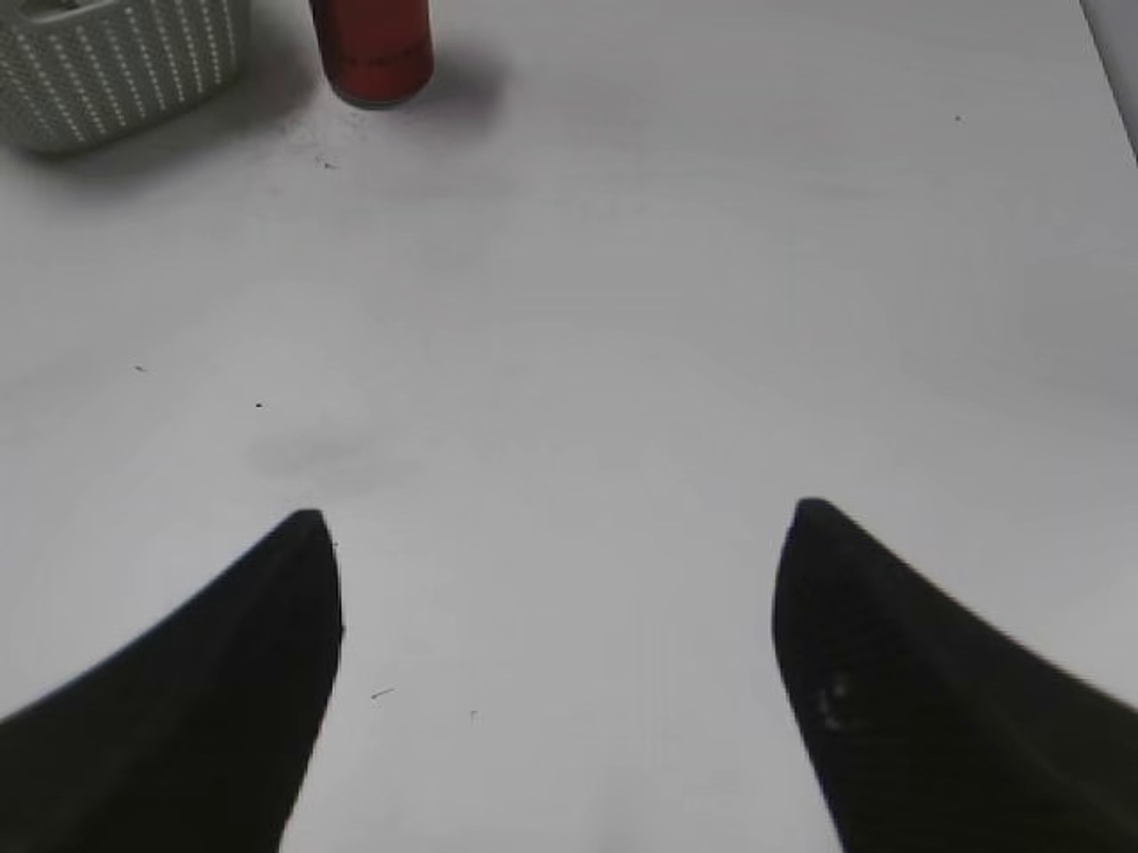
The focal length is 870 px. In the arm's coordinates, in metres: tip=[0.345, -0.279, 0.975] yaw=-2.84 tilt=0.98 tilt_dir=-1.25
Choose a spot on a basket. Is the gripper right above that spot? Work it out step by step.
Basket: at (125, 73)
Going straight down, the gripper lands at: (574, 781)
Error right in the image ~ -0.191 m
Error up in the image ~ 0.282 m
Image right, in the arm's axes = (cos(yaw), sin(yaw)) = (cos(-2.84), sin(-2.84)) = (-0.955, -0.297)
Image up, in the arm's axes = (-sin(yaw), cos(yaw)) = (0.297, -0.955)
Move = error right * image right + error up * image up = -0.191 * (-0.955, -0.297) + 0.282 * (0.297, -0.955) = (0.266, -0.213) m
Target = tip + move = (0.345, -0.279) + (0.266, -0.213) = (0.611, -0.492) m
Distance to move = sqrt(0.266**2 + (-0.213)**2) = 0.341 m
Lined up (within 0.02 m)? 0.341 >= 0.02, so no
